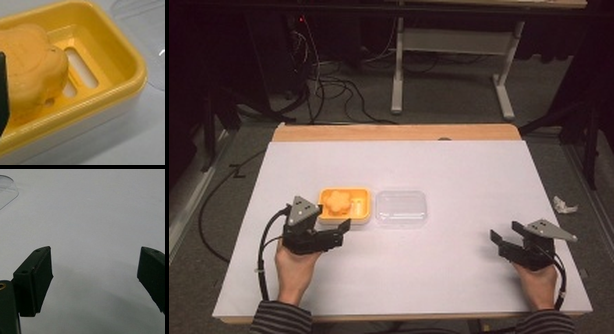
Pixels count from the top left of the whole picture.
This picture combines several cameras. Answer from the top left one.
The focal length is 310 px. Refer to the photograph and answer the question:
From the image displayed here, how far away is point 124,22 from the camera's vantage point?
0.897ft

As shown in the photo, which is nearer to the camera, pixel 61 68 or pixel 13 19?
pixel 61 68

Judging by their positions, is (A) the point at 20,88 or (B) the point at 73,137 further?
(B) the point at 73,137

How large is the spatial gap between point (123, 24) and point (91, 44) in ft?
0.168

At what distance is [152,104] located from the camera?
0.225 m

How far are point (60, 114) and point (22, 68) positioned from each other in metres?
0.034

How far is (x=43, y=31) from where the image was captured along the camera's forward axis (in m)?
0.198

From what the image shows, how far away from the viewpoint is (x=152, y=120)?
8.56 inches

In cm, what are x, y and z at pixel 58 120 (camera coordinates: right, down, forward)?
(-1.3, 2.0, 17.2)

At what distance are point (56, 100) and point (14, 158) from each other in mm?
49

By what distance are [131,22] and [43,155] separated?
0.144 metres

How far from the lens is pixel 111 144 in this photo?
20.4 centimetres

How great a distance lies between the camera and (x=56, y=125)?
17.3 cm

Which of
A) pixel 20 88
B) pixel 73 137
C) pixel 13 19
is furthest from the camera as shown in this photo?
pixel 13 19

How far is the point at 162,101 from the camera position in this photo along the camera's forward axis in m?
0.227

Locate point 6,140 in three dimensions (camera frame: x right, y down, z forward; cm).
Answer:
(-3.9, 2.9, 16.2)

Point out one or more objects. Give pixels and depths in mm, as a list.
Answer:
- yellow soap dish [107, 34]: 221 mm
- orange soap [22, 60]: 179 mm

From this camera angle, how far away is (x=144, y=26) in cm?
27.3
